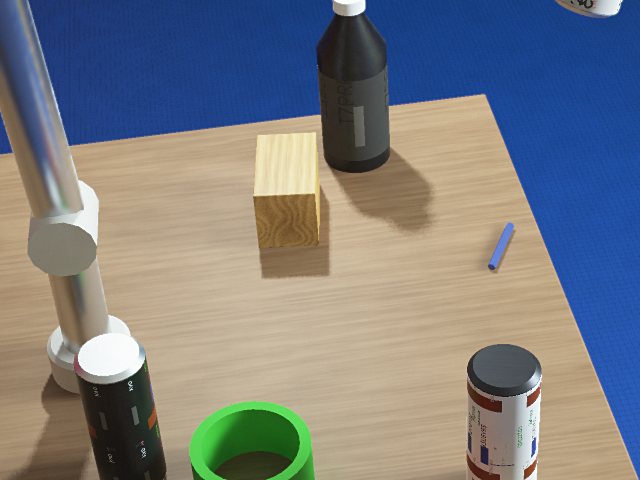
between the can near 120,408 and pixel 311,210 which is further from camera
pixel 311,210
I'm checking: pixel 621,55 further than 1.3 m from the camera?
Yep.
How far off is the bottle near 353,90 from whoever took this picture (m)? Leave out the unit.
1.41
I'm trying to figure out how much farther back pixel 81,5 is than pixel 401,445. Any idea (m)? Leave out the unit.
1.83
What's the z-distance of the block near 286,190 from the camera (m)? Leave out the unit.
1.35
